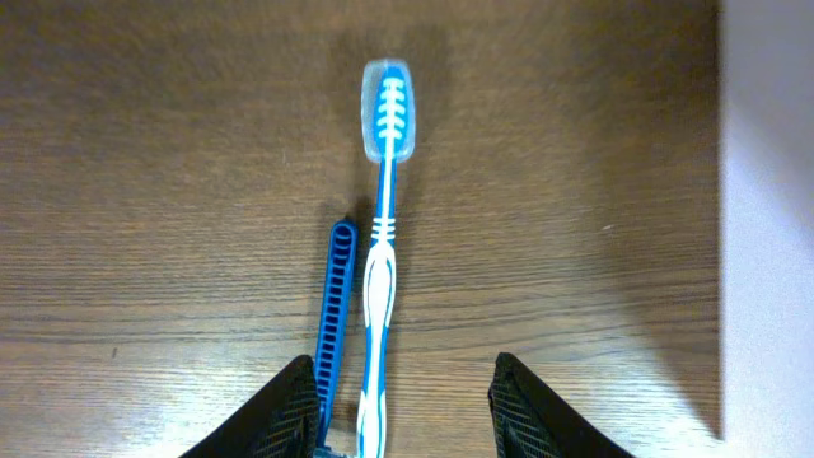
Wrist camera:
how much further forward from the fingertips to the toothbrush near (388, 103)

Approx. 3.6 in.

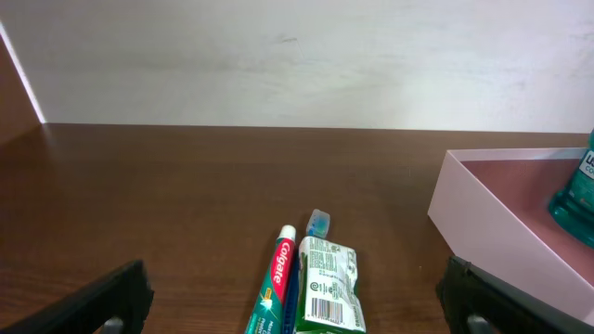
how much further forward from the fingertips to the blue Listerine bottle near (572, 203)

Approx. 8.9 in.

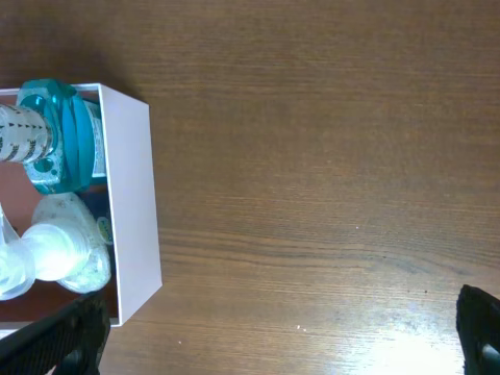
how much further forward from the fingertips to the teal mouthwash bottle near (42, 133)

Approx. 4.8 in.

